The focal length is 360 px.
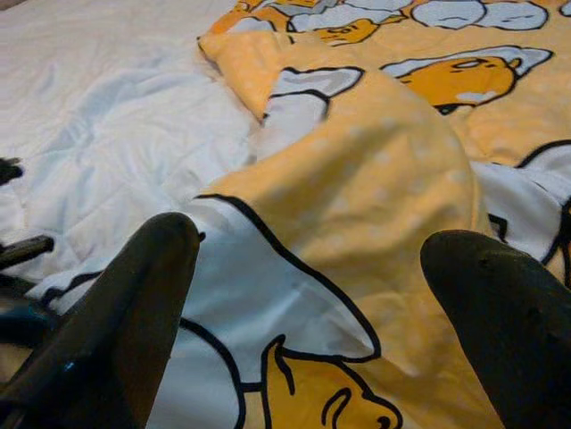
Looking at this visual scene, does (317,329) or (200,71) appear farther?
(200,71)

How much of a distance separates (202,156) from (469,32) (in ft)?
1.365

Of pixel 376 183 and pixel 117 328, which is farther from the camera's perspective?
pixel 376 183

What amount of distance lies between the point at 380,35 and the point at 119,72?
15.84 inches

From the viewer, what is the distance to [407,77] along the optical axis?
433 millimetres

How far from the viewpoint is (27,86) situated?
2.015ft

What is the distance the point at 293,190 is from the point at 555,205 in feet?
0.679

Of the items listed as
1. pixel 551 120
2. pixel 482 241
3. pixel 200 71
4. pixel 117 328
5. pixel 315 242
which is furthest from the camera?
pixel 200 71

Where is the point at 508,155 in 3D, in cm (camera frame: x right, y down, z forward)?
(19.2, -4.8, 31.0)

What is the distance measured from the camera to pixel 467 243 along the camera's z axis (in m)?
0.086

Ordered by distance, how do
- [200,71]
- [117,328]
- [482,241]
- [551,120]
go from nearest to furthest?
1. [117,328]
2. [482,241]
3. [551,120]
4. [200,71]

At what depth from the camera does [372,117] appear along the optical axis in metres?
0.263

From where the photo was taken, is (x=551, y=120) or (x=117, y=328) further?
(x=551, y=120)

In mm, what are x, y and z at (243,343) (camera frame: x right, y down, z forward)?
(-26, 83, 226)

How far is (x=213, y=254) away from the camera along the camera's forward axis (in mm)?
205

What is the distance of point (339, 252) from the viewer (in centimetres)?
23.6

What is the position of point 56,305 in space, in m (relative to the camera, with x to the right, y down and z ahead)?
(-0.124, 0.051, 0.194)

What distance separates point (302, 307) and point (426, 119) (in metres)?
0.176

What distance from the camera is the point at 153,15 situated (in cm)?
81.2

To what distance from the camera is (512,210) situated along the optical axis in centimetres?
27.8

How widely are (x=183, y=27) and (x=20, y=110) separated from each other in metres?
0.339

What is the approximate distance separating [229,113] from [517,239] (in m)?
0.329

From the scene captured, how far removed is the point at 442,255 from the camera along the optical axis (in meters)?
0.094
